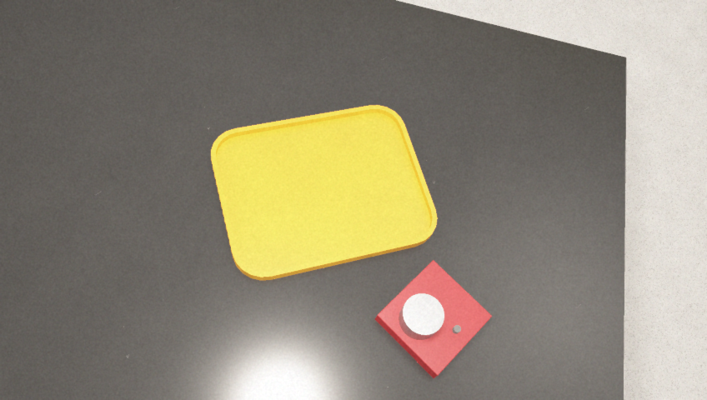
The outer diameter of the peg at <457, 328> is 7 mm.
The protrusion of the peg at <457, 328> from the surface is 7 mm.
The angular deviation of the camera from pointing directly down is 27 degrees.
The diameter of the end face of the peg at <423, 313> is 41 mm.
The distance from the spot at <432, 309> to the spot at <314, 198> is 178 mm.
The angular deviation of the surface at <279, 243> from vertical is 90 degrees.
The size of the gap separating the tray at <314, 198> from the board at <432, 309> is 25 mm.
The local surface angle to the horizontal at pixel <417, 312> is 0 degrees.
